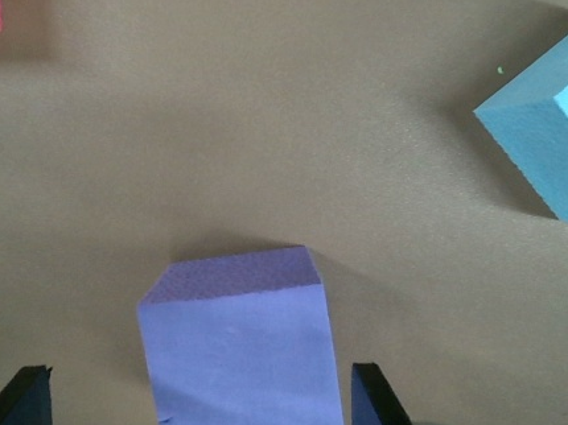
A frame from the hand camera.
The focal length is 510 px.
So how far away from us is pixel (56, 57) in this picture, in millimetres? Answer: 205 millimetres.
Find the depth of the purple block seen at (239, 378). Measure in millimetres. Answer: 160 millimetres.
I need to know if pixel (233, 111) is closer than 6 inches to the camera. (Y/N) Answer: N.
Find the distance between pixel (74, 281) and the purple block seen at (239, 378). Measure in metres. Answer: 0.099 metres.
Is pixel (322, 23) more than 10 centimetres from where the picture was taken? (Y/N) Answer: Y.
